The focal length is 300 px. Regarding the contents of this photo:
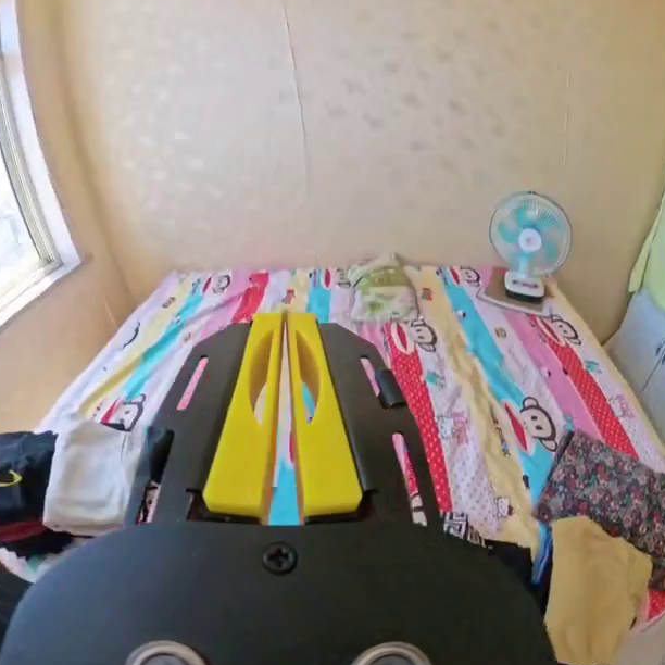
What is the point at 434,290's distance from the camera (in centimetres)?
157.7

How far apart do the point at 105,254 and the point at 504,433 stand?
246.3 centimetres

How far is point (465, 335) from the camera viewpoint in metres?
1.294

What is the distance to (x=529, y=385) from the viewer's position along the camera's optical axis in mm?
1046

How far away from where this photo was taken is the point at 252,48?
108.8 centimetres

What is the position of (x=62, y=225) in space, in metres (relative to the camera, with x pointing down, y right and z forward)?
(-0.673, -1.651, 1.326)

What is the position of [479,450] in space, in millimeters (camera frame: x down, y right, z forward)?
(354, 460, 856)

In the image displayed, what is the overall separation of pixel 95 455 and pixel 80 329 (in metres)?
1.311

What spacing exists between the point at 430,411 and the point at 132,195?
6.808ft

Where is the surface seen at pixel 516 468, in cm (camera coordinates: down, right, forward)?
(39.9, 56.3, 79.0)

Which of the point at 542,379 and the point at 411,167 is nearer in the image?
the point at 542,379

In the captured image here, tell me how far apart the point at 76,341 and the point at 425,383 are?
6.484 feet

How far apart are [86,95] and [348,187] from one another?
1787mm

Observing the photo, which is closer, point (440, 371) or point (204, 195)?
point (440, 371)

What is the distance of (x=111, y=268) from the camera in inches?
69.94

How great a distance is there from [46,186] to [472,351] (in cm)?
247.2

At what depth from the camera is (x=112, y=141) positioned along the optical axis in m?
1.342

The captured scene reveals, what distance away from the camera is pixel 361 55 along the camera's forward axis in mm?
1118

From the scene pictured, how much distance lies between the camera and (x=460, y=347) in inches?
48.77

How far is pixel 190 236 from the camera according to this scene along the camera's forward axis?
1.752m

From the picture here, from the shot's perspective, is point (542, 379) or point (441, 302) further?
point (441, 302)
